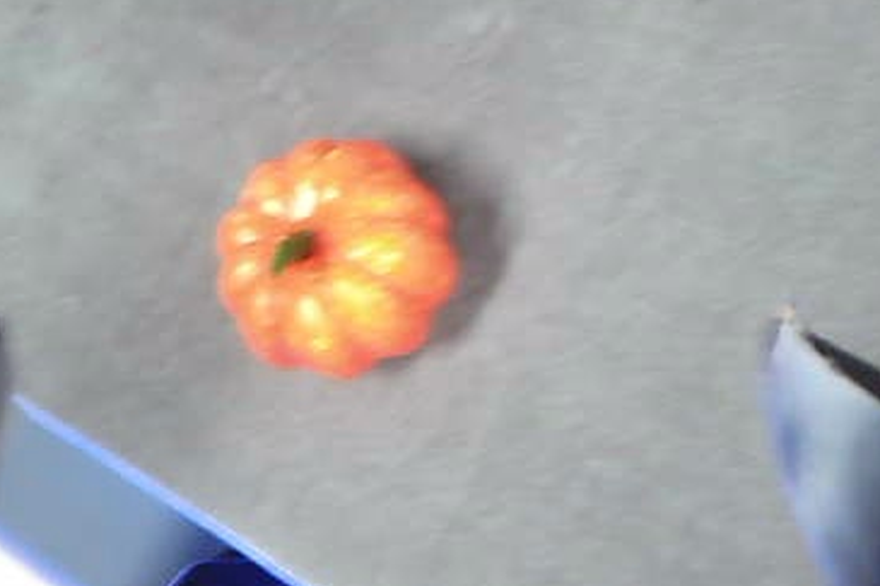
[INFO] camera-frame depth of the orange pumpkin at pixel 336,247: 35.7 centimetres
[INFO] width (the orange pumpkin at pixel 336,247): 8.1 centimetres
